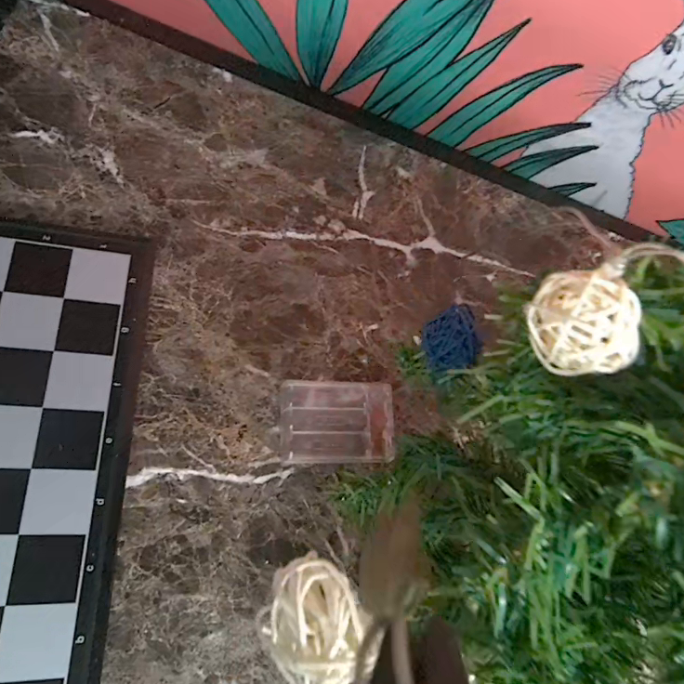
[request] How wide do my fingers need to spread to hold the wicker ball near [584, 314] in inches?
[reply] 1.2 inches.
